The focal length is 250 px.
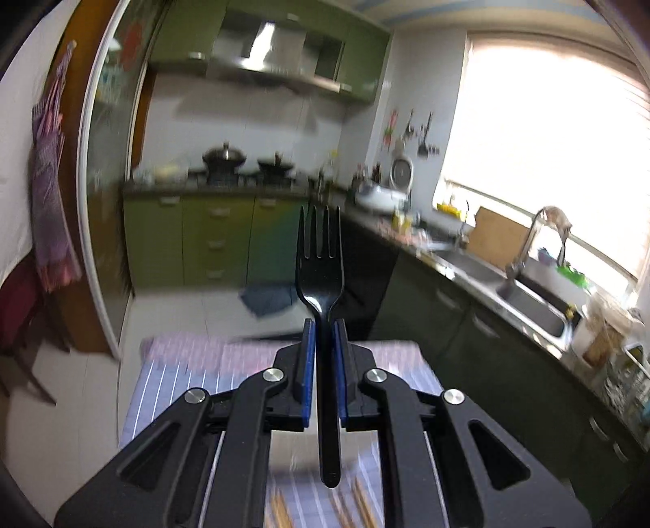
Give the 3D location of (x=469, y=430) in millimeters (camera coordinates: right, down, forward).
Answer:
(40, 44, 48)

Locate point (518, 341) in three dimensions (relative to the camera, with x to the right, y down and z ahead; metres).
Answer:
(0.615, 0.236, 0.581)

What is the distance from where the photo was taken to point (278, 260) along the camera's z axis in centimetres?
186.2

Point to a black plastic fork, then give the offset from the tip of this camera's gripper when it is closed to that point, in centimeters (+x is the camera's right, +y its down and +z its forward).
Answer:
(321,276), offset (0.0, -2.9, 1.0)

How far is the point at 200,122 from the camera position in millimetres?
1546

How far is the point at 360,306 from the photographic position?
1.31m

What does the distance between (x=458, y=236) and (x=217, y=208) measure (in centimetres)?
143.4

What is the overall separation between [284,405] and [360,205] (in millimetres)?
1585

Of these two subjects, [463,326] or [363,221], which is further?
[363,221]

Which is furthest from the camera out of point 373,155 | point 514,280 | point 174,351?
point 373,155

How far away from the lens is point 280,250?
5.990 feet

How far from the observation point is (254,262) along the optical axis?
5.823 feet

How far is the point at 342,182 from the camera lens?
2.15 metres

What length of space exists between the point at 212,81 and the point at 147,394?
2.08 m

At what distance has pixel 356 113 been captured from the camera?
194.2cm

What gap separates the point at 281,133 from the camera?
191.1 cm

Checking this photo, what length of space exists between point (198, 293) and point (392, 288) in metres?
1.37

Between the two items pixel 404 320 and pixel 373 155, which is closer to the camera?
pixel 404 320
